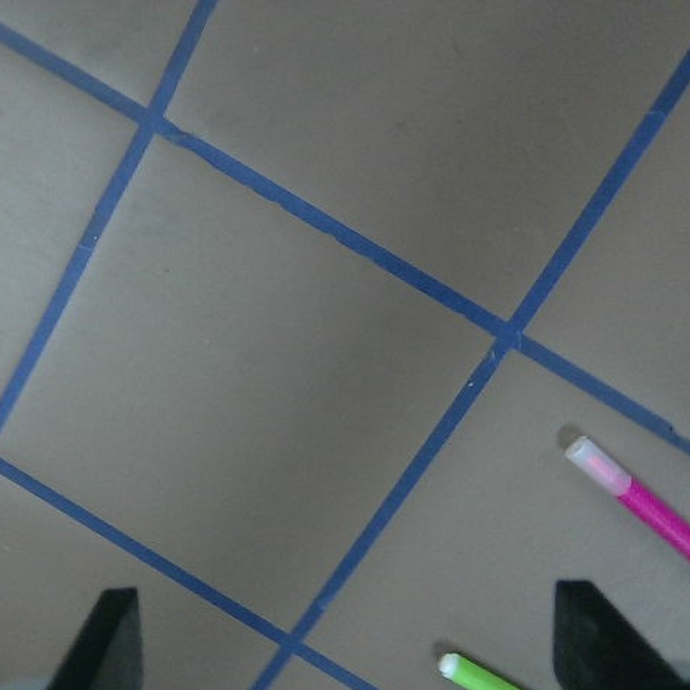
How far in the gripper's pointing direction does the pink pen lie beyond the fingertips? ~223 millimetres
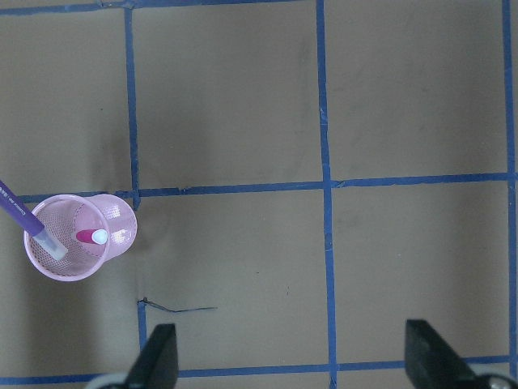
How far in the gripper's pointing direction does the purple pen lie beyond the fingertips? ~167 millimetres
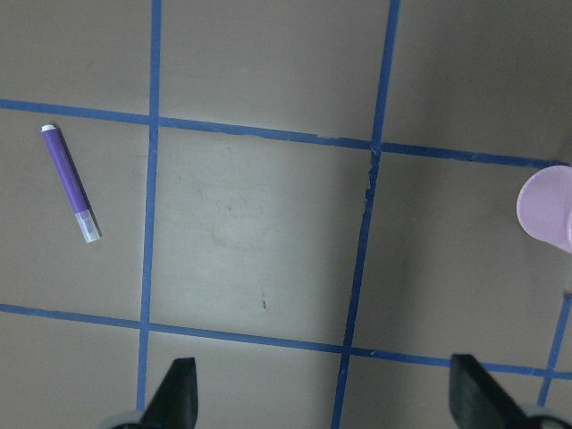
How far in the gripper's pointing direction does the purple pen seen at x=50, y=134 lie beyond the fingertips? ~294 millimetres
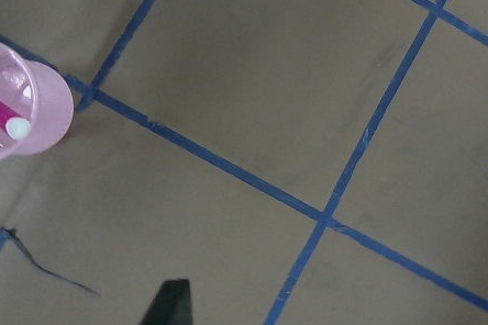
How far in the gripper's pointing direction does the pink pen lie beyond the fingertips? ~216 millimetres
